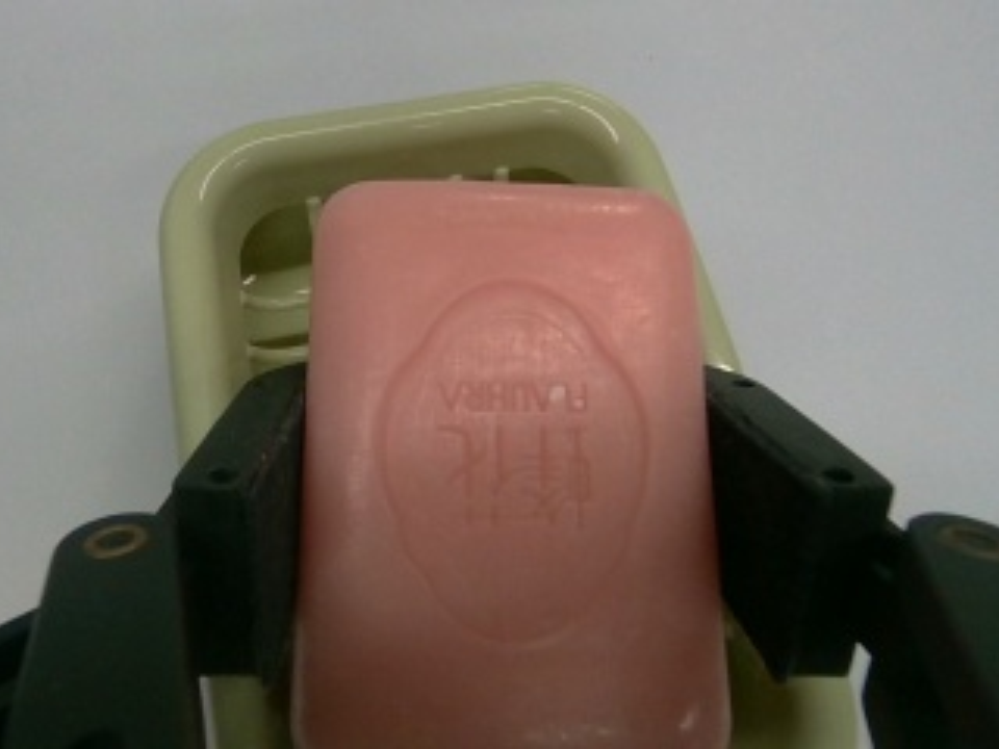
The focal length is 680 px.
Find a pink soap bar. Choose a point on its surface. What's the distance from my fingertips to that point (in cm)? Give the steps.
Where the fingertips would meet: pixel (482, 419), depth ≈ 11.4 cm
Pink soap bar: pixel (510, 619), depth ≈ 6.9 cm
Ahead = object depth − fingertip depth = 6.9 − 11.4 = -4.5 cm
Right of the fingertips ≈ -0.1 cm
Down from the fingertips ≈ 1.8 cm
Distance = √(ahead² + right² + down²) = √((-4.5)² + (-0.1)² + 1.8²) = 4.8 cm
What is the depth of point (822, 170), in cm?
15.4
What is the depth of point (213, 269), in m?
0.108
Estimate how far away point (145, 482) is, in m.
0.126
